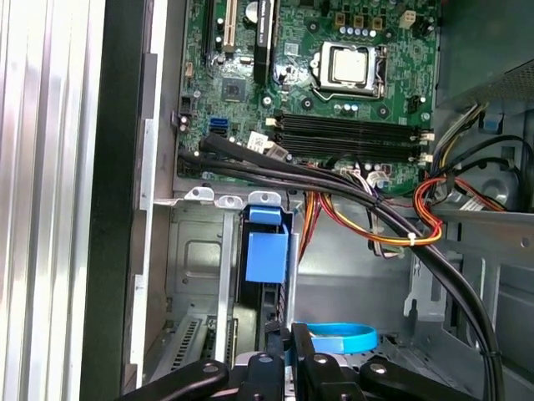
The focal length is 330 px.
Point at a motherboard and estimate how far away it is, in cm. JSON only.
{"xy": [323, 78], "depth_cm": 31.5}
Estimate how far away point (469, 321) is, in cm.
21.6
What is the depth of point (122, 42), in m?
0.153
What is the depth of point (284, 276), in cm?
18.7
